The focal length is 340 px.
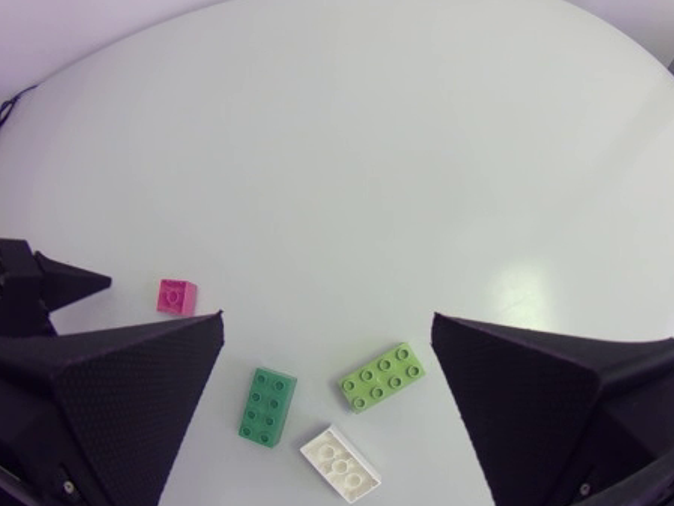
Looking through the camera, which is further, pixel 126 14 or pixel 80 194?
pixel 126 14

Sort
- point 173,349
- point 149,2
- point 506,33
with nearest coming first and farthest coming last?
point 173,349 → point 506,33 → point 149,2

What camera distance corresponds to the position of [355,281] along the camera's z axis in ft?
0.961

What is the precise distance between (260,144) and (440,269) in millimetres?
225

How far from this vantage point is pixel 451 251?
28.9 cm

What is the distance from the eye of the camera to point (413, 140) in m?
0.327

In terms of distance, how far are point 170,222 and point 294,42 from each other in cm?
28.8

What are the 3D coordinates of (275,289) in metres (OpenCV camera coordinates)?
(-0.055, 0.032, 0.300)

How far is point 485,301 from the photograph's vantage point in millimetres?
272

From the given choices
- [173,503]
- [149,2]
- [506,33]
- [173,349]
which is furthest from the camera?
[149,2]

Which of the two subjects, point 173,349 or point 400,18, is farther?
point 400,18

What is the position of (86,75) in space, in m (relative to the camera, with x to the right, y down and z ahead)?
(-0.505, -0.348, 0.480)

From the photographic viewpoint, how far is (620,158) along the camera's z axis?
0.951 feet

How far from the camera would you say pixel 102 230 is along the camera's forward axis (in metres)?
0.350

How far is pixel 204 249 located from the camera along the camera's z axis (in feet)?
1.055

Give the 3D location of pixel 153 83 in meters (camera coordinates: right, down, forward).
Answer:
(-0.280, -0.255, 0.420)

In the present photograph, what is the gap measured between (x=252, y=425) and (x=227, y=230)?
18.4 centimetres

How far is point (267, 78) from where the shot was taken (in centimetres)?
38.2

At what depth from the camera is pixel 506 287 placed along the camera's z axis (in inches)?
10.73

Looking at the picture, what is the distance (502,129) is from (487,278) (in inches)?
6.48

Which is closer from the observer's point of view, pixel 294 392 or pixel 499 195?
pixel 294 392

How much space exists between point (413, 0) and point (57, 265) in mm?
560

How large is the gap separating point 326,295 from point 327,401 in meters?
0.092
